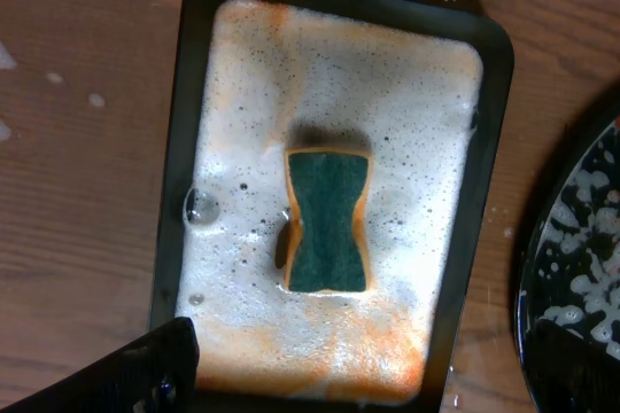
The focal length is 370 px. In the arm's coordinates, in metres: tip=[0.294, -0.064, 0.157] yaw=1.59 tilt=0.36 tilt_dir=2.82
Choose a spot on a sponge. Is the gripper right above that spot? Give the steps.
Sponge: pixel (326, 220)
Going straight down, the gripper lands at: (333, 237)
Gap right in the picture ≈ -0.004 m
Gap up in the picture ≈ 0.010 m
Picture right, in the arm's axes = (cos(yaw), sin(yaw)) = (cos(1.59), sin(1.59)) = (-0.019, 1.000)
Picture up, in the arm's axes = (-sin(yaw), cos(yaw)) = (-1.000, -0.019)
Move = gap right × picture right + gap up × picture up = -0.004 × (-0.019, 1.000) + 0.010 × (-1.000, -0.019) = (-0.010, -0.004) m
Target = tip + move = (0.294, -0.064) + (-0.010, -0.004) = (0.284, -0.068) m
Distance to move = √((-0.010)² + (-0.004)²) = 0.011 m
Lined up (within 0.02 m)? 0.011 < 0.02, so yes
